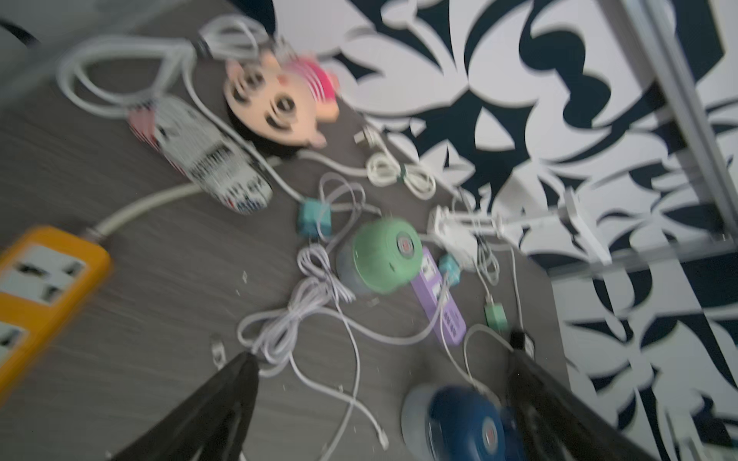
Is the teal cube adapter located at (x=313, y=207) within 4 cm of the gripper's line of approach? no
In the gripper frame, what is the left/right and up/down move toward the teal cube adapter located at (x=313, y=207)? left: 8.7 cm, down: 5.9 cm
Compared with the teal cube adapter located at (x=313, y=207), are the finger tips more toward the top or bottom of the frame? bottom
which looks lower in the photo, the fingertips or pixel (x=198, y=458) pixel (x=198, y=458)
